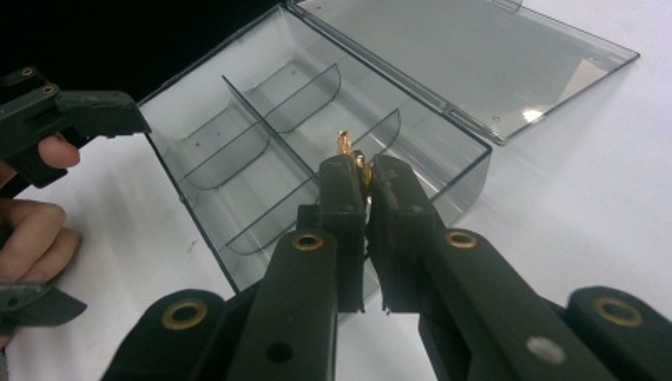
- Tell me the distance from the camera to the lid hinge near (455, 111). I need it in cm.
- roughly 16.9 cm
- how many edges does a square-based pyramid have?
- eight edges
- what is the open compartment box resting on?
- a white surface
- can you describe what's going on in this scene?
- a black gripper is pinching something small and shiny, coppery gold in colour, over an open see-through box with dividers. the box sits on a white surface with its lid flipped back. on the left, a hand is by another black gripper-like device, and the background at the top left is dark.
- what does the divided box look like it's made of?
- it looks like clear, slightly smoky plastic.
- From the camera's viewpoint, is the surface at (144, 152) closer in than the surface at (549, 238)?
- nope
